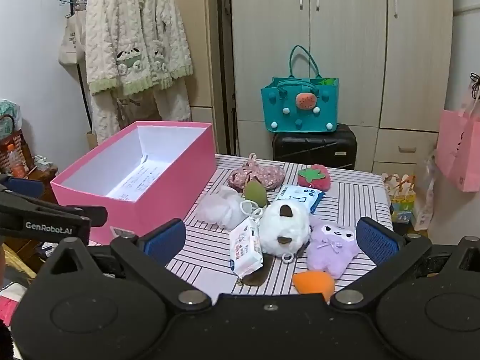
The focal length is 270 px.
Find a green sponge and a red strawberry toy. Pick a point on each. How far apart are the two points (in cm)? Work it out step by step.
Green sponge: pixel (255, 193), depth ≈ 46.0 cm
Red strawberry toy: pixel (316, 176), depth ≈ 50.3 cm
Offset in the image plane ≈ 11.7 cm
Depth offset = 50.3 − 46.0 = 4.3 cm
Distance = √(offset in the image plane² + depth offset²) = √(11.7² + 4.3²) = 12.5 cm
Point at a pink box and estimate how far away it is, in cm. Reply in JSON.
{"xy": [152, 170], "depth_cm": 58.3}
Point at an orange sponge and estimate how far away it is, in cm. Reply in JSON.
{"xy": [308, 281], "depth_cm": 29.0}
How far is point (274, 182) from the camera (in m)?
0.51
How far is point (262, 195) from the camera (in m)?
0.46
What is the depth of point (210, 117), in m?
1.44
